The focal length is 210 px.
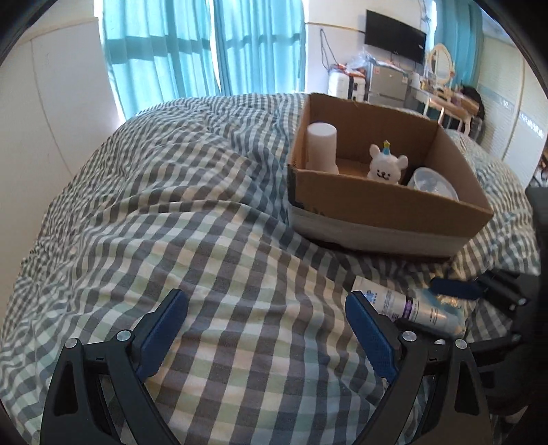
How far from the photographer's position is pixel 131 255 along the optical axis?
0.12 metres

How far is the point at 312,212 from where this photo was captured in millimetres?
177

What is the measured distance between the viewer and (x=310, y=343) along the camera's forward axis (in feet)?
0.35

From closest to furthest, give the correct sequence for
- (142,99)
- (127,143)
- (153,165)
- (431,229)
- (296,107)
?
(431,229) < (153,165) < (127,143) < (296,107) < (142,99)

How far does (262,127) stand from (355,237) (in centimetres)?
30.9

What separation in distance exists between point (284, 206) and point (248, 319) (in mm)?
155

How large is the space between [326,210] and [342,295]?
0.08 meters

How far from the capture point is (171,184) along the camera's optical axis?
189 millimetres

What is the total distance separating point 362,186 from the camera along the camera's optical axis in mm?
143

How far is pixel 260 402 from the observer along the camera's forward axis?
0.253 ft

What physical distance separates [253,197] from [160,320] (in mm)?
168

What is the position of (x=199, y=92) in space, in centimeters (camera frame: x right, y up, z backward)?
(-54.0, 115.7, -137.7)

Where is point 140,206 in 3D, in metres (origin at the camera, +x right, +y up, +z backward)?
(-0.113, 0.025, -0.165)

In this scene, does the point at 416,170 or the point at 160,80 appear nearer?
the point at 416,170

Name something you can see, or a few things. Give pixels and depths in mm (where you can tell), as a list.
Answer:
- wall screen (395, 36)
- cardboard box (394, 205): 147 mm
- clear plastic bowl (433, 183)
- white cylinder (322, 145): 202 mm
- white plush toy (385, 165): 230 mm
- checked bedspread (171, 205): 164 mm

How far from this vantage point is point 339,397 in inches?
3.60

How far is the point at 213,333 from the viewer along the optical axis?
9.5 centimetres

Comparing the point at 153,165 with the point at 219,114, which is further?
the point at 219,114
